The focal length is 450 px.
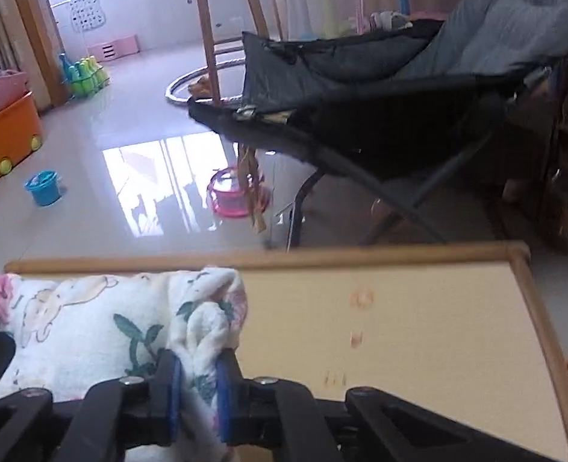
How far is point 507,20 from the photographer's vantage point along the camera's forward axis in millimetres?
755

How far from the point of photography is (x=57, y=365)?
12.5 centimetres

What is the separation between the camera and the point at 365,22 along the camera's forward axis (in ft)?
3.810

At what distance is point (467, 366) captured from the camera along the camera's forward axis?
261mm

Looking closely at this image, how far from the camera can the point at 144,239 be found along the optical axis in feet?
4.129

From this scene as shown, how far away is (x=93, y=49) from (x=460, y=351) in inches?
166.40

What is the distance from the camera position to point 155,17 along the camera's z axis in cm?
362.0

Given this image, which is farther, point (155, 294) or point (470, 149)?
point (470, 149)

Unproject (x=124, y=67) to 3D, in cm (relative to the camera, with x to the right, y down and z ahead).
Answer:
(-122.5, -133.3, 326.4)

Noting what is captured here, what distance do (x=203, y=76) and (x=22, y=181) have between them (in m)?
1.170

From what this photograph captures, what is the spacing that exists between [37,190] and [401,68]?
50.53 inches

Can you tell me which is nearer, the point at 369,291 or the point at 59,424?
the point at 59,424

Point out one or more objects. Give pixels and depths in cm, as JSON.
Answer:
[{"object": "desk", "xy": [417, 333], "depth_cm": 28.9}]

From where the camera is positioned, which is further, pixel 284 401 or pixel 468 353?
pixel 468 353

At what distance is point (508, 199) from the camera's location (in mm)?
1141

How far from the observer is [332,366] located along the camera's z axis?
0.904 ft

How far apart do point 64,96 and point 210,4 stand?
5.173 ft

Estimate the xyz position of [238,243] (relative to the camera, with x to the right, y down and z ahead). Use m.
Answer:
(-0.120, 0.034, 1.173)
